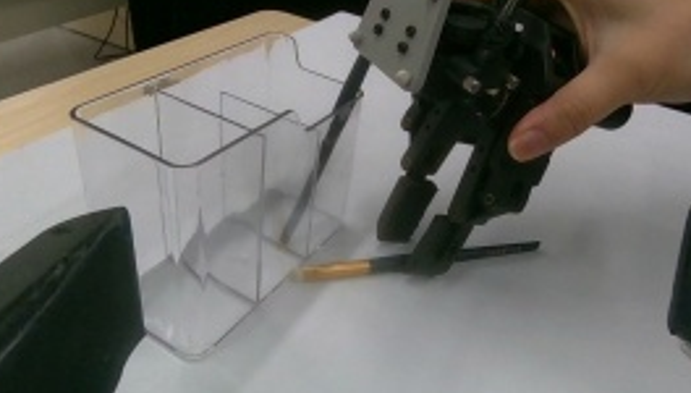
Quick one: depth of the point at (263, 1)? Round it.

Roughly 52 inches from the viewpoint.

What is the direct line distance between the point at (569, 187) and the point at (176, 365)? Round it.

approx 11 inches

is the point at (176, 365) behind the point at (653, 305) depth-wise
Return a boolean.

False

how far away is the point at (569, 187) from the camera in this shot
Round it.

Looks like 16 inches.

